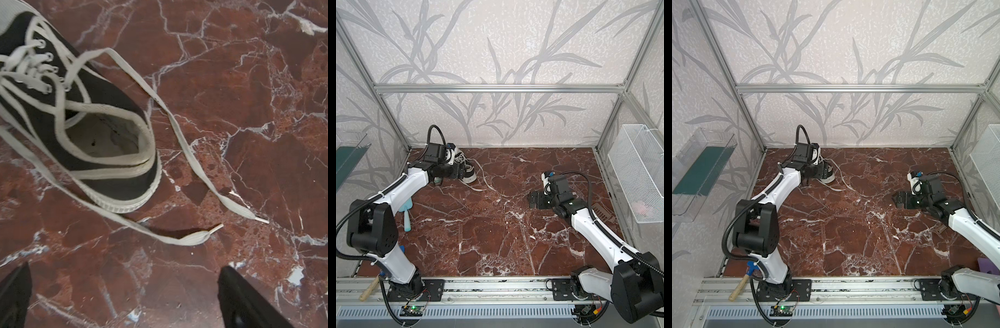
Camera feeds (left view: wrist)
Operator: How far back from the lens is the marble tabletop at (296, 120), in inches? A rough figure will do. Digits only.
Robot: 12
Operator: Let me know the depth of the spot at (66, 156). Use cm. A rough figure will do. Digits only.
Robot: 17
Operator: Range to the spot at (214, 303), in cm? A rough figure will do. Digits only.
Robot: 25
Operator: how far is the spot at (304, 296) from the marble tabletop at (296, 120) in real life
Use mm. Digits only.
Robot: 181
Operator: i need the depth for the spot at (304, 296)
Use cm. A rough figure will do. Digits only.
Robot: 28
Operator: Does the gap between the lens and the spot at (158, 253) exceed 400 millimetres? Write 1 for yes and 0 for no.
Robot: 0
